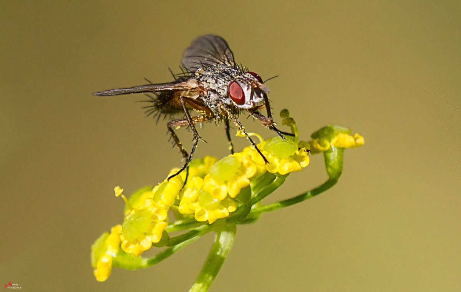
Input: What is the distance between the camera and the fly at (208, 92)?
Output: Roughly 3.6 centimeters from the viewpoint.
